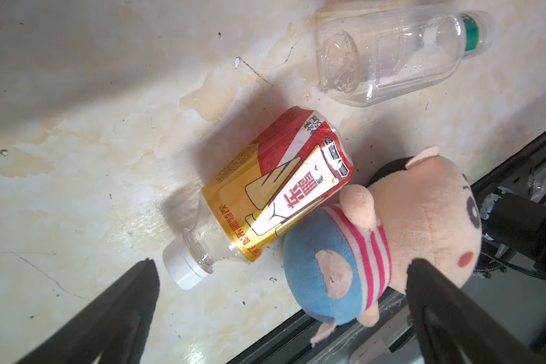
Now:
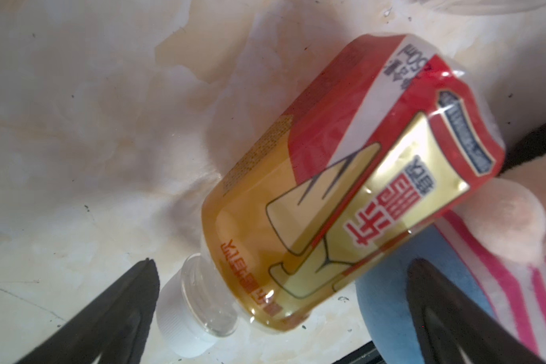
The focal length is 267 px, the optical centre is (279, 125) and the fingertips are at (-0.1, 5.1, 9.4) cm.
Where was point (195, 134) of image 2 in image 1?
[194, 151]
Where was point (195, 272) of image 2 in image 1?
[190, 235]
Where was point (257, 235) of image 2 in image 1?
[239, 201]
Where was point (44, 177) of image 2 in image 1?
[87, 171]
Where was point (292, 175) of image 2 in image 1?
[259, 171]
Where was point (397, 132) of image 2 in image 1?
[307, 153]
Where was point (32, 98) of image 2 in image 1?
[97, 118]
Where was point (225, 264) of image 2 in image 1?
[222, 216]
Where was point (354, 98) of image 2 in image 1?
[289, 137]
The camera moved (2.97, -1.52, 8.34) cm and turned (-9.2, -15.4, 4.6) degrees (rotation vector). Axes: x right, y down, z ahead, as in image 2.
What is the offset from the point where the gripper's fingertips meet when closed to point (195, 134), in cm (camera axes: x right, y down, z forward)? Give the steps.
Same point in image 1: (194, 151)
Lens distortion: small
Corrected for the turn = (194, 151) rotated by (9.2, 15.4, -4.6) degrees = (269, 111)
Shift in x = 269 - 195 = 74 px
Pixels from centre = 269 - 279 = -10 px
Depth = (focal length × move right - pixels from centre × move ahead) / shift = (267 × 2.97 - (-10) × 8.34) / 74 = (792.99 - (-83.4)) / 74 = 876.39 / 74 = 11.8 cm
Right of the camera = (x - centre x) × depth / focal length = (195 - 279) × 11.8 / 267 = -3.7 cm
Down from the camera = (y - centre y) × depth / focal length = (134 - 125) × 11.8 / 267 = 0.4 cm
From the fingertips = (right, down, depth) - fingertips = (-3.7, 0.4, 11.8) - (-0.1, 5.1, 9.4) = (-3.6, -4.7, 2.4) cm
Between the fingers? no
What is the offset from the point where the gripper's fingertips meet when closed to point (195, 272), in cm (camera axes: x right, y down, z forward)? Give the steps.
Same point in image 1: (190, 235)
Lens distortion: small
Corrected for the turn = (190, 235) rotated by (9.2, 15.4, -4.6) degrees = (274, 187)
Shift in y = 187 - 272 = -85 px
Pixels from centre = 187 - 125 = 62 px
Depth = (focal length × move down - pixels from centre × move ahead) / shift = (267 × (-1.52) - 62 × 8.34) / (-85) = (-405.84 - 517.08) / (-85) = -922.92 / (-85) = 10.9 cm
Right of the camera ≈ -3.5 cm
Down from the camera ≈ 5.6 cm
From the fingertips = (right, down, depth) - fingertips = (-3.5, 5.6, 10.9) - (-0.1, 5.1, 9.4) = (-3.4, 0.5, 1.5) cm
Between the fingers? maybe
